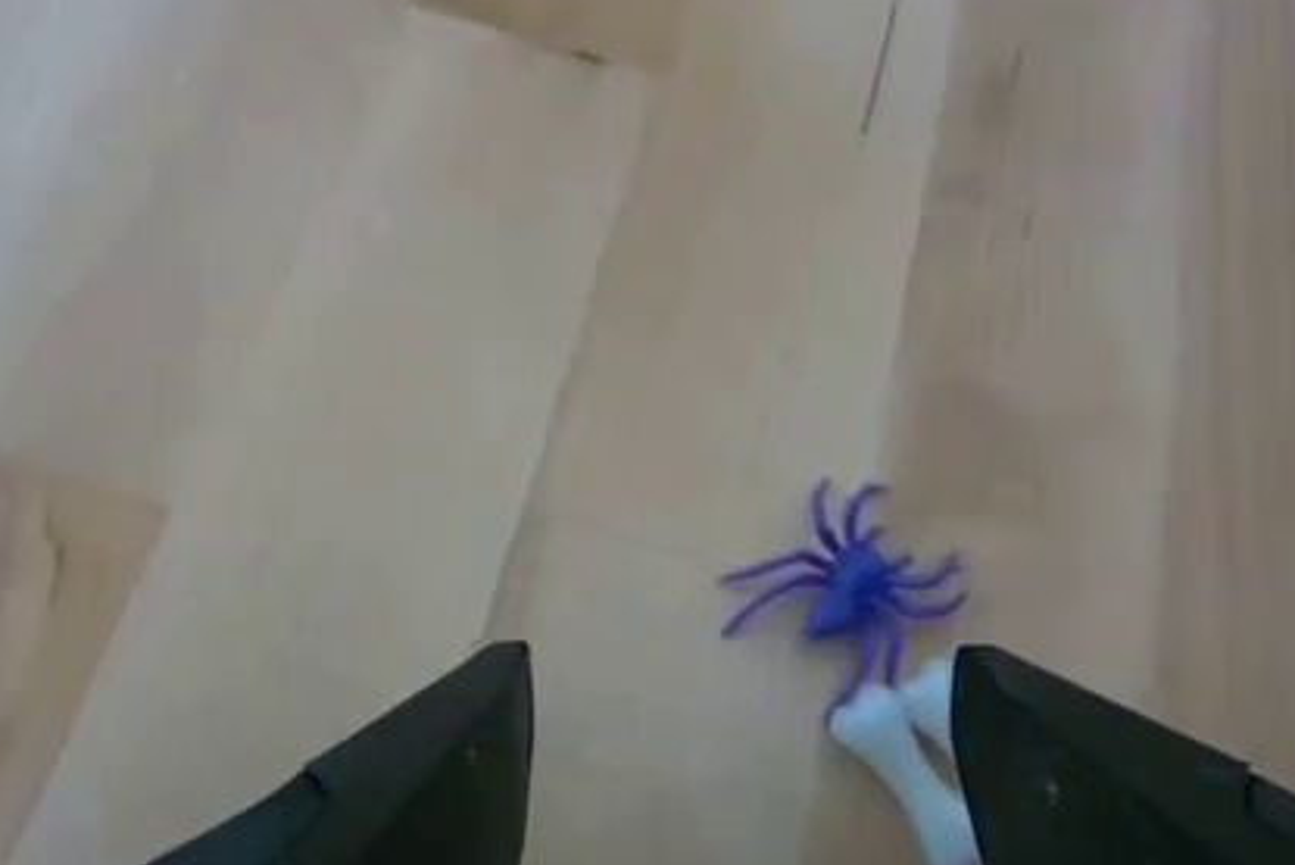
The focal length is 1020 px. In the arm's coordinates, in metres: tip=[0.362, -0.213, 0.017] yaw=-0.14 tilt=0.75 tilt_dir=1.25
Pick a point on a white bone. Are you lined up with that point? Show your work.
White bone: pixel (909, 769)
Where the gripper would land if lowered straight down: (707, 724)
Error right in the picture ≈ 0.026 m
Error up in the picture ≈ -0.005 m
Picture right, in the arm's axes = (cos(yaw), sin(yaw)) = (cos(-0.14), sin(-0.14)) = (0.990, -0.140)
Picture up, in the arm's axes = (-sin(yaw), cos(yaw)) = (0.140, 0.990)
Move = error right · picture right + error up · picture up = 0.026 · (0.990, -0.140) + (-0.005) · (0.140, 0.990) = (0.025, -0.009) m
Target = tip + move = (0.362, -0.213) + (0.025, -0.009) = (0.387, -0.222) m
Length of the move = √(0.025² + (-0.009)²) = 0.027 m
Lined up (within 0.02 m)? 0.027 ≥ 0.02, so no
